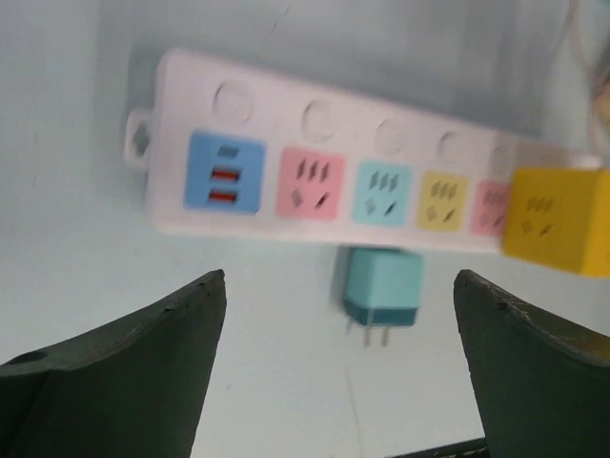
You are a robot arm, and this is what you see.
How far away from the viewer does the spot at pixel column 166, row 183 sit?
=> 18.0 cm
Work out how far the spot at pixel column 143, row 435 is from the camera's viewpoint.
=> 9.2 cm
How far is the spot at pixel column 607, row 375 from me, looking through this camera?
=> 5.9 cm
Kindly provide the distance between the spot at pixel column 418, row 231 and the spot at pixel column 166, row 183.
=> 13.6 cm
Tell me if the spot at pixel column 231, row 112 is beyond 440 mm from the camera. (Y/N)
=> N
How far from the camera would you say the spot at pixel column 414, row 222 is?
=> 23.0 cm
